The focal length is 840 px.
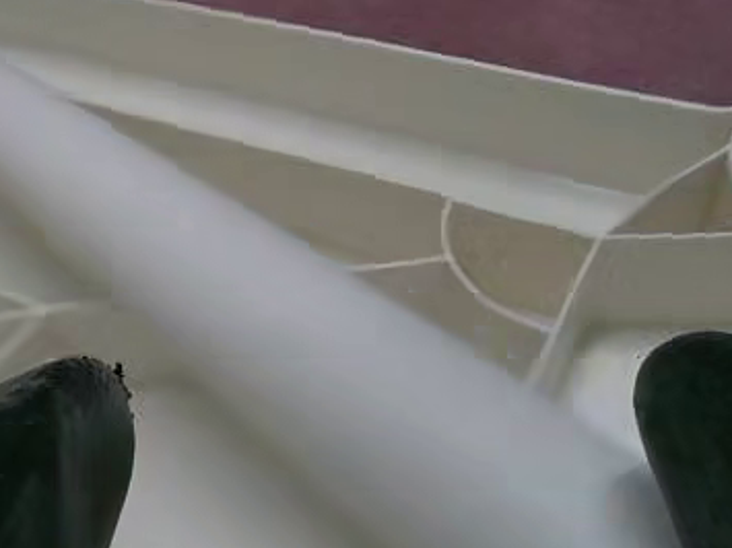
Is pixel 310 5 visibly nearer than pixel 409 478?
No

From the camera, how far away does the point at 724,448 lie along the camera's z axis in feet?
0.259

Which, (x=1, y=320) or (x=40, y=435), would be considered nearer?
(x=40, y=435)

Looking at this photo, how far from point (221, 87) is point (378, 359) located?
0.169 meters

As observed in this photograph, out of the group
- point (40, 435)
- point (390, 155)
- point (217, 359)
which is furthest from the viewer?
point (390, 155)

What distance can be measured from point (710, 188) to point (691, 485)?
0.412 feet

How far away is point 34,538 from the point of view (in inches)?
2.61

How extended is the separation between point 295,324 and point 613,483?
5.4cm

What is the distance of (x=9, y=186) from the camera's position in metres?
0.179

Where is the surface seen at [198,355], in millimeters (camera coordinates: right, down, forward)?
(-29, 14, 141)

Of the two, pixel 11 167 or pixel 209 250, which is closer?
pixel 209 250

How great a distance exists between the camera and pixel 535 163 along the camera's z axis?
0.226 m

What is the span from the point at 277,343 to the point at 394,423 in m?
0.026

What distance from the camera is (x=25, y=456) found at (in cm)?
6.8

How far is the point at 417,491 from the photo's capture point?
10.8 centimetres

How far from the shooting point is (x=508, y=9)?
0.341 m

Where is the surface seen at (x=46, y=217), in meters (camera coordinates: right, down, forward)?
(-0.068, -0.012, 0.172)

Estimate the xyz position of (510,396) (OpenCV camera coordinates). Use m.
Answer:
(0.020, 0.017, 0.116)

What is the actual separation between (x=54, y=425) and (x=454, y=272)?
0.104 metres

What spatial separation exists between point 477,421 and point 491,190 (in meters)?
0.124

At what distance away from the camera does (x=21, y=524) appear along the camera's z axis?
6.4cm

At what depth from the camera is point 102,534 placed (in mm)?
83

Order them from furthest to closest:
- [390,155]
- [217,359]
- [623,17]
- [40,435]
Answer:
[623,17], [390,155], [217,359], [40,435]
